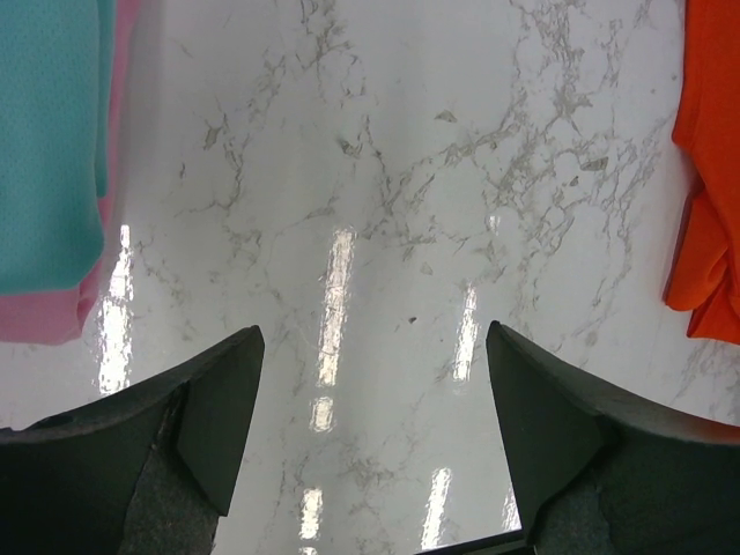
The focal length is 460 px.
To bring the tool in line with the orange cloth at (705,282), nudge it right.
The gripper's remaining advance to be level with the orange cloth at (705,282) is 144 millimetres.
